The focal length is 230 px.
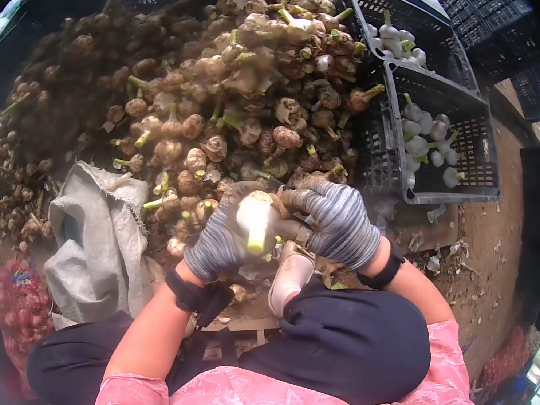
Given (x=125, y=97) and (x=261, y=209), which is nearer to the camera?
(x=261, y=209)

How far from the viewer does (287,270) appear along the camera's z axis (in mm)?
489

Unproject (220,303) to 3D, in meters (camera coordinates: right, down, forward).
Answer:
(-0.070, 0.143, 0.292)

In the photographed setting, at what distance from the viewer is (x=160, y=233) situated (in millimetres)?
493

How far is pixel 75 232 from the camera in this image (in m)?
0.41

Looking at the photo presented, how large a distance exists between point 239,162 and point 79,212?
38.3cm

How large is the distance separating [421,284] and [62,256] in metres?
0.70

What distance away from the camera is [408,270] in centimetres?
23.0

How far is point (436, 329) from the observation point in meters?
0.20

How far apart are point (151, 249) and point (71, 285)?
0.777 feet

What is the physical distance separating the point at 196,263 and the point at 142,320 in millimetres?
107

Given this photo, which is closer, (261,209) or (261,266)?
(261,209)

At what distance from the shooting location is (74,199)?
0.35 metres

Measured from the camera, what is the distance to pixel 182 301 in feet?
0.78

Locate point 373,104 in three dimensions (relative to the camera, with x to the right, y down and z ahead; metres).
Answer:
(0.232, -0.223, 0.431)

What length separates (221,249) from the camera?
25.3cm

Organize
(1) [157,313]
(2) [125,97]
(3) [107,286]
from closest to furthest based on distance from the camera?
(1) [157,313]
(3) [107,286]
(2) [125,97]

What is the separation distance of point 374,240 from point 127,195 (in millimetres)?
476

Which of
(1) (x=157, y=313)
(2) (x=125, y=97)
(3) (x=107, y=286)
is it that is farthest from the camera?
(2) (x=125, y=97)

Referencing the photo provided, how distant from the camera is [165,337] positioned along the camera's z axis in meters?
0.22

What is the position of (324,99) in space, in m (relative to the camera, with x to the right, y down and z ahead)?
(0.120, -0.225, 0.444)

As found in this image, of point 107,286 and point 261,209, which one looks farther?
point 107,286

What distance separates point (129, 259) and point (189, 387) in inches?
11.01
